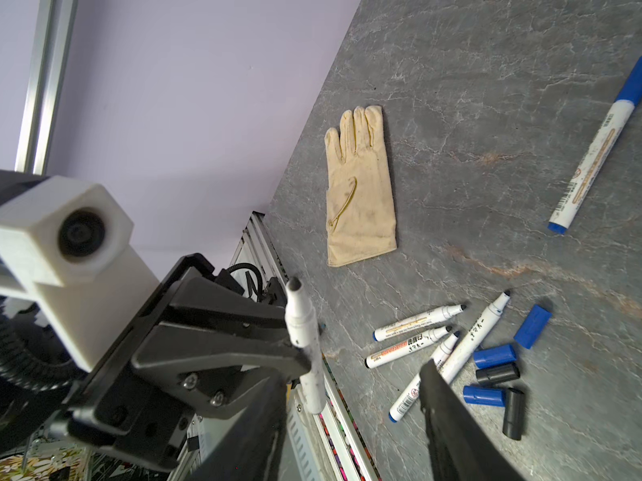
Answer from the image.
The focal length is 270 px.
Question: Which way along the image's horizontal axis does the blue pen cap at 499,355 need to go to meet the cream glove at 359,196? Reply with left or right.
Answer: Left.

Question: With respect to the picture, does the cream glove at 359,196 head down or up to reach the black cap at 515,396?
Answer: Down.

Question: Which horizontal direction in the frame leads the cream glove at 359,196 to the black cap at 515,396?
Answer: Right.

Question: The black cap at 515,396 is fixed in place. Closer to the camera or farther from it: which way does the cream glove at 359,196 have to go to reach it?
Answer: Closer.

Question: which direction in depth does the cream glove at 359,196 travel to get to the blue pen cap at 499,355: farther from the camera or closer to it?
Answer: Closer.

